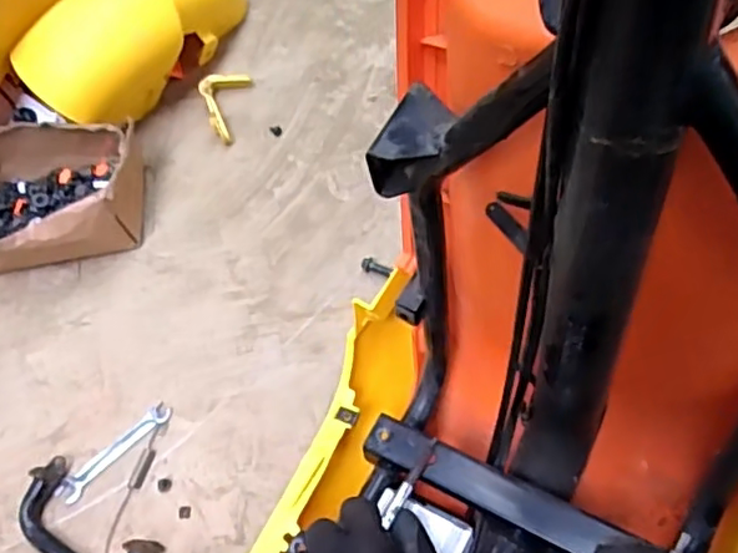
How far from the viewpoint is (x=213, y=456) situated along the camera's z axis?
72.2cm

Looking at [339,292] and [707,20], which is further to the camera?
[339,292]

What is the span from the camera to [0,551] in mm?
688

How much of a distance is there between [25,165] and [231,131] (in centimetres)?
25.1

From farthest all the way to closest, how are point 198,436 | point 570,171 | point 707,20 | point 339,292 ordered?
point 339,292, point 198,436, point 570,171, point 707,20

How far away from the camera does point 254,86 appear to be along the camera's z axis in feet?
3.12

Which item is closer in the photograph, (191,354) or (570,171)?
(570,171)

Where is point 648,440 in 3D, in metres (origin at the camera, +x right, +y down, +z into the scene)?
(0.192, 0.112, 0.487)

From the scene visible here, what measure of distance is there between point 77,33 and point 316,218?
0.35 meters

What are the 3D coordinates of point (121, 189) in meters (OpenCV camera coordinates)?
(-0.275, -0.096, 0.787)

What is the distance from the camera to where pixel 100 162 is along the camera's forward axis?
0.88 metres

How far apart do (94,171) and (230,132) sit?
176 mm

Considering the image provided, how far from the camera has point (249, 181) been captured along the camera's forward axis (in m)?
0.88

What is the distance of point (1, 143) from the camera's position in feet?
2.75

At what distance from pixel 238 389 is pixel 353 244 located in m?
0.21

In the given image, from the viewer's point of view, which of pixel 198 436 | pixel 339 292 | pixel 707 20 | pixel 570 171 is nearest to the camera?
pixel 707 20

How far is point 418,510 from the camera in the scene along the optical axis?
469 mm

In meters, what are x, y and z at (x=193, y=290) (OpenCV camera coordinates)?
(-0.201, 0.016, 0.814)

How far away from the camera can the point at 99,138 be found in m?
0.86

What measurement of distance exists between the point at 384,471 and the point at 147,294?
424 millimetres

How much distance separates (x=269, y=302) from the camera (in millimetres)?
803

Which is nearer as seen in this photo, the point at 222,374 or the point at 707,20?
the point at 707,20

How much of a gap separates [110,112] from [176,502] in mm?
465
